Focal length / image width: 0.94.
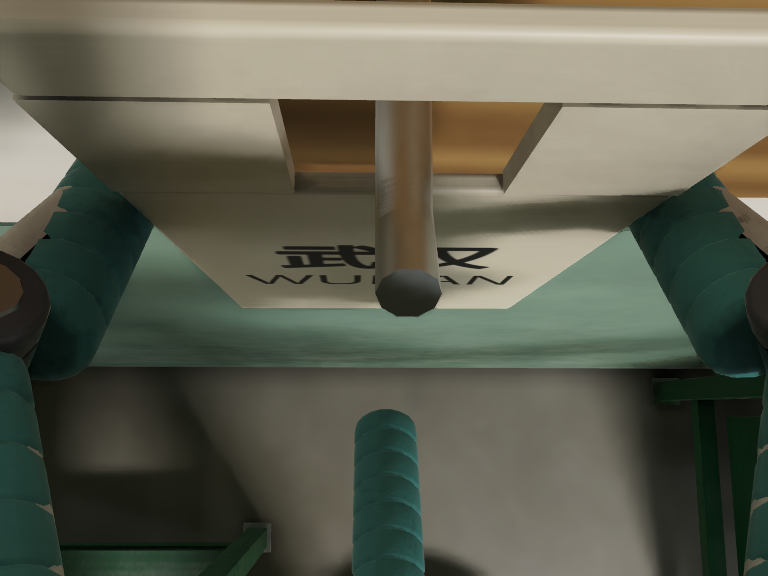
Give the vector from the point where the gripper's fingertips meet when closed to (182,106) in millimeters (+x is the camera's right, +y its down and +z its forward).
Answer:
(-19, -15, -66)

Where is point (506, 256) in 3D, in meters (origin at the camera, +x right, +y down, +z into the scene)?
(0.021, -0.005, 0.126)

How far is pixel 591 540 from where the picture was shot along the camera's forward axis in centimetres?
145.8

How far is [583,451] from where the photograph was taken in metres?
1.488

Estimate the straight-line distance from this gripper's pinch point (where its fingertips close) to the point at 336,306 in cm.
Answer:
5.5

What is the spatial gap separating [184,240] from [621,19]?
0.078 m

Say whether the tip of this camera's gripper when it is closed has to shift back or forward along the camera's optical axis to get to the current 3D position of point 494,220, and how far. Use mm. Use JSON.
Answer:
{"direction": "back", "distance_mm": 28}

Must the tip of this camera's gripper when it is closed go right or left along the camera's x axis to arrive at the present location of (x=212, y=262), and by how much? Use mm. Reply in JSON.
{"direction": "left", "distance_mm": 32}

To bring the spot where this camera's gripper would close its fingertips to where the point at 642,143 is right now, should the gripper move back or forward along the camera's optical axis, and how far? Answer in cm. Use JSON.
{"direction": "back", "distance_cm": 5.7}

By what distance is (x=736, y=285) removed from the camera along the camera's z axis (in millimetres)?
82

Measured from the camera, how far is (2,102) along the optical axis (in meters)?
0.227

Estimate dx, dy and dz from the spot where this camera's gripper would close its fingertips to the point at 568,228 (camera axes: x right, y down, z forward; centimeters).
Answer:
(2.6, -0.8, -2.3)

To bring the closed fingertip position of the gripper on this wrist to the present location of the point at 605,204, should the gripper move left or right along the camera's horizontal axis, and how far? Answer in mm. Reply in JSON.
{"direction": "right", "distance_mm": 28}

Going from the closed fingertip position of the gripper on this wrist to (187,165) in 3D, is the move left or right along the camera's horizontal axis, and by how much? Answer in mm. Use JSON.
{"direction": "left", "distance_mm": 22}

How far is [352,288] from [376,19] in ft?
0.351

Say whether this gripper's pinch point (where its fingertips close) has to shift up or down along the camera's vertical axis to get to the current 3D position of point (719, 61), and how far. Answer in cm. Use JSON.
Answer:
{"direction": "up", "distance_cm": 1.6}

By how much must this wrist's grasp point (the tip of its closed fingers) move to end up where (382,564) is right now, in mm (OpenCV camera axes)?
(-1, 52, 2)

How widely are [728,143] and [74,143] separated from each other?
0.216 ft

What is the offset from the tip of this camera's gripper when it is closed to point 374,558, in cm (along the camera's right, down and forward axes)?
(-0.3, 5.1, 0.4)

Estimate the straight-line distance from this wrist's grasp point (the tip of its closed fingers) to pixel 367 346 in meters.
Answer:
0.906
